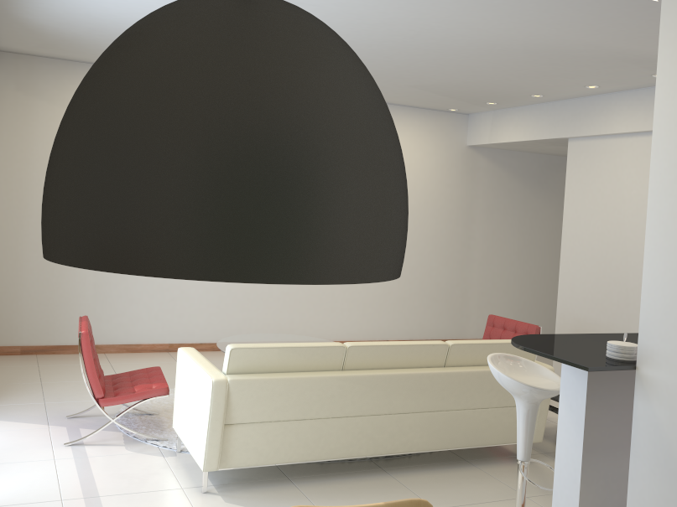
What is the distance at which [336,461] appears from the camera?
212 inches

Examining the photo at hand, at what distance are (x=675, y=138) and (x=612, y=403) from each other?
56.4 inches

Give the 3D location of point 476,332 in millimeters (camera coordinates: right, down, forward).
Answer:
(1917, 1093, 10402)

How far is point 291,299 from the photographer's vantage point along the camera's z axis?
9231 millimetres

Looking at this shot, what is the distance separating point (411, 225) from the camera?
9836mm

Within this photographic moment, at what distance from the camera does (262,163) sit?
971mm

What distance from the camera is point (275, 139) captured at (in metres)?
0.98

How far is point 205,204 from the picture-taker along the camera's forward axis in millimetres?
959

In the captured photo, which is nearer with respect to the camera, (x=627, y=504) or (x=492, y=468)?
(x=627, y=504)

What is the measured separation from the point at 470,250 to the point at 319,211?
9.43 metres

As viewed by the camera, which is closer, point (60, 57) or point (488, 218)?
point (60, 57)

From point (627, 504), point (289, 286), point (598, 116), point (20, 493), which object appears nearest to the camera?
point (627, 504)

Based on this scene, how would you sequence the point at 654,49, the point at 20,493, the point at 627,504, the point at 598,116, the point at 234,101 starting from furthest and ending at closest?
the point at 598,116 → the point at 654,49 → the point at 20,493 → the point at 627,504 → the point at 234,101

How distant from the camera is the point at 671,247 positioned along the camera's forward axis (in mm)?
3066

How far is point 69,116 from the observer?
1.08 metres

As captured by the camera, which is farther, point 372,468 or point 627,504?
point 372,468

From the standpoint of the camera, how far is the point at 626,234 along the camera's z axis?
24.8 feet

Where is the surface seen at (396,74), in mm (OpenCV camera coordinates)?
(589, -1826, 7452)

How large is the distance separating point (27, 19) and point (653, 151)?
5.19 metres

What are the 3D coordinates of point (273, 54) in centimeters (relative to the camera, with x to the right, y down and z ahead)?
(-9, -28, 102)

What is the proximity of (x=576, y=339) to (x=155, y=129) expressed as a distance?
10.7 feet

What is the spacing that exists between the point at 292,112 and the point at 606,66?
608 cm

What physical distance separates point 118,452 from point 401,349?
2.10 m
